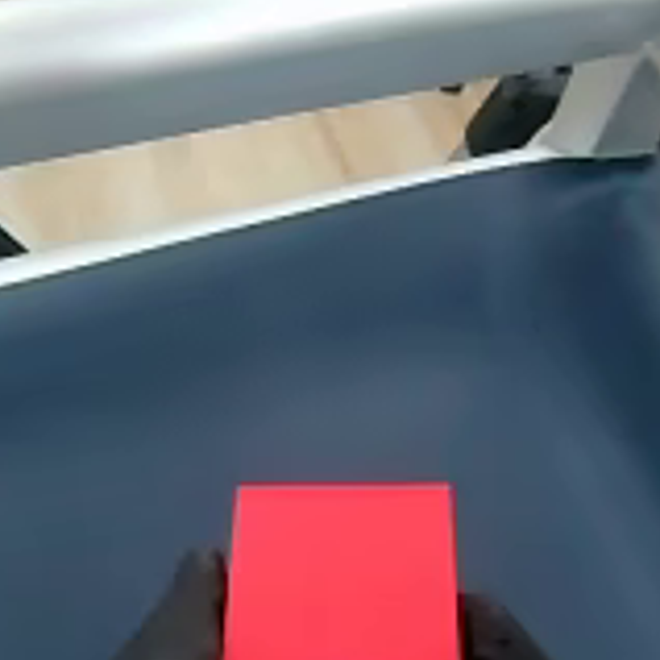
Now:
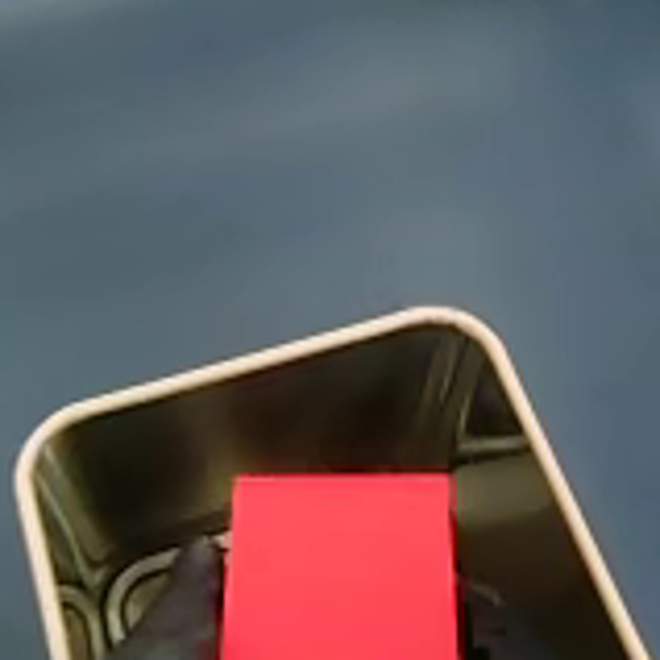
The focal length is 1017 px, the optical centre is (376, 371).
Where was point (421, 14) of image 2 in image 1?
[348, 332]
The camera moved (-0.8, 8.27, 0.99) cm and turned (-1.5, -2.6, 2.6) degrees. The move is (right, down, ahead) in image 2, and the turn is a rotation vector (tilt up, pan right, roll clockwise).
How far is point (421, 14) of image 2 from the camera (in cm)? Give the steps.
In image 1: (348, 332)
Lens distortion: small
With the camera's turn undone = (348, 332) rotated by (1.5, 2.6, -2.6) degrees = (392, 306)
Disparity in y = 306 - 14 = 292 px
Pixels from centre = 306 - 371 = -65 px
Depth = (focal length × move down - pixels from centre × move ahead) / disparity = (1017 × 8.27 - (-65) × 0.99) / 292 = (8410.59 - (-64.35)) / 292 = 8474.94 / 292 = 29.0 cm
